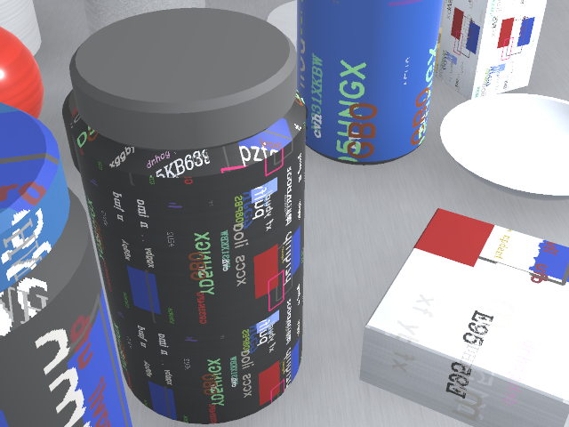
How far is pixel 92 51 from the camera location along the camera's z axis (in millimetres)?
211

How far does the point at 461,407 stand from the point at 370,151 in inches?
6.44

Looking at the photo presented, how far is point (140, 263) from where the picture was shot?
21.9cm

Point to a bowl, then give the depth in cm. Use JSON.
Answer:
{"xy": [512, 143], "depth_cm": 40.9}

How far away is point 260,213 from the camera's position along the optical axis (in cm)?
21.3

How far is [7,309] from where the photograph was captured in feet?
0.428

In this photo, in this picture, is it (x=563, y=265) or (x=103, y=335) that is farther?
(x=563, y=265)

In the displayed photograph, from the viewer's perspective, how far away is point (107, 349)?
0.540 feet

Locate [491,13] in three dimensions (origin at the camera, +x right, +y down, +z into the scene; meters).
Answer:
(0.118, -0.114, 0.420)

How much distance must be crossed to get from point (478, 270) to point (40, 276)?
0.194 meters

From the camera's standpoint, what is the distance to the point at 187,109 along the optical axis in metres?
0.187

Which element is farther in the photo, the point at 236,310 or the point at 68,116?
the point at 68,116

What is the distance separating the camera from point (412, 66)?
366 mm

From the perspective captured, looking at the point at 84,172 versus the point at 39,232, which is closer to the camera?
the point at 39,232

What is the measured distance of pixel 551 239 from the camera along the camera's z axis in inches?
13.79

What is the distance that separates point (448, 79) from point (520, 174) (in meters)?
0.107

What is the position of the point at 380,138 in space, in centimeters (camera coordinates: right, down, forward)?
(5.0, -3.9, 38.6)

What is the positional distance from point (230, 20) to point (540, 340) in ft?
0.501
